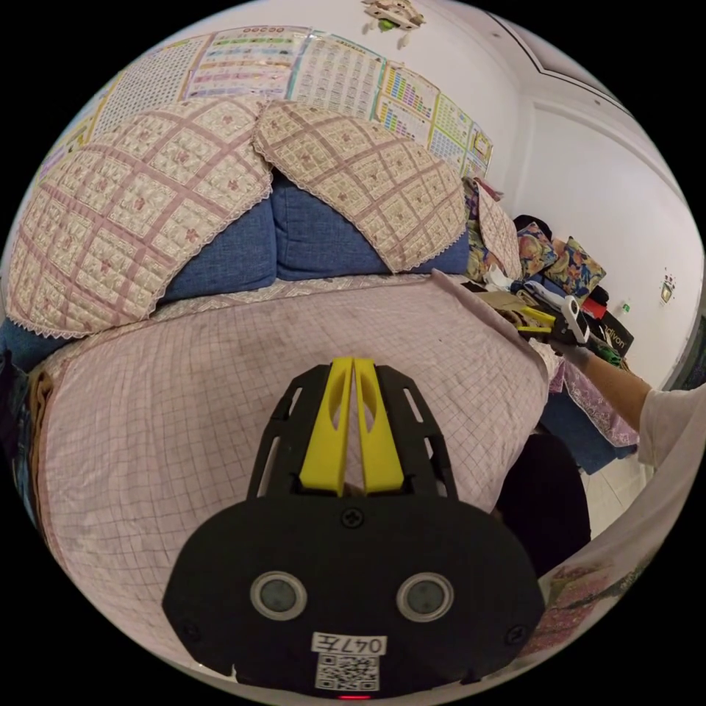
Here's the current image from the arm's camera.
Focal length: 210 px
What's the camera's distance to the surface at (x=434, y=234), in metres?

1.332 metres.

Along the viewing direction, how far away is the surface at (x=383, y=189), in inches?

39.1 inches.

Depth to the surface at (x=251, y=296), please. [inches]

34.5 inches.

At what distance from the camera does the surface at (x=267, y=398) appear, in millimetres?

471 millimetres.

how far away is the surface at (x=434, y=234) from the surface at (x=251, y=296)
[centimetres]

133.2 centimetres.

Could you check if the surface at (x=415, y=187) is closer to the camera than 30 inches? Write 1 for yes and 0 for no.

0

